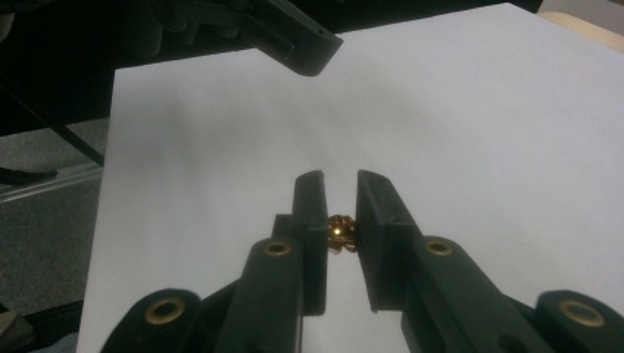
camera depth of the small gold bead at [342, 234]:
98 mm
camera depth of pixel [24, 255]:
991 mm
camera depth of pixel [495, 308]:
52 mm
camera depth of pixel [283, 200]:
211 mm
camera depth of pixel [386, 256]:
75 mm
camera depth of pixel [409, 171]:
225 mm
nearest to cam (pixel [499, 196]|pixel [318, 228]):
pixel [318, 228]
point-to-point distance pixel [495, 308]–pixel [283, 200]:
166 mm
